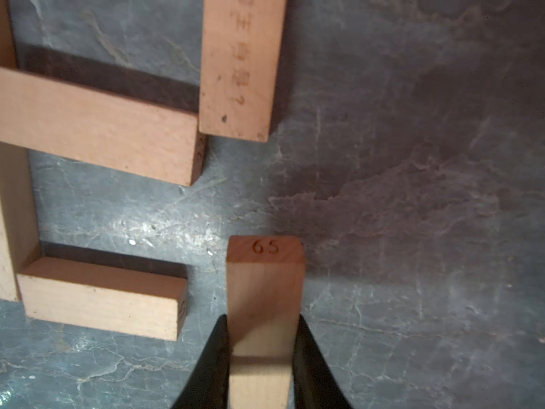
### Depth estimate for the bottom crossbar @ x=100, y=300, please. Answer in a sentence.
The bottom crossbar @ x=100, y=300 has a depth from the camera of 4.1 inches.

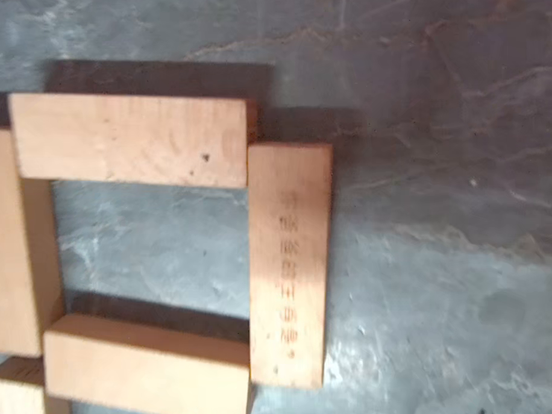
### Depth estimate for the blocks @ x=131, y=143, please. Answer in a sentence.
The blocks @ x=131, y=143 has a depth from the camera of 5.1 inches.

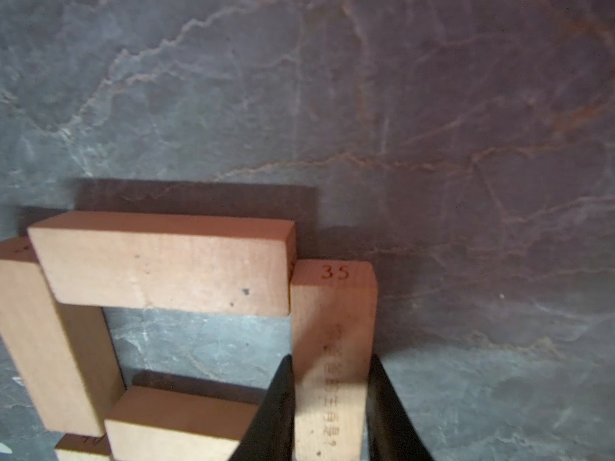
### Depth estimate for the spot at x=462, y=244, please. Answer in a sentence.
The spot at x=462, y=244 has a depth from the camera of 3.1 inches.

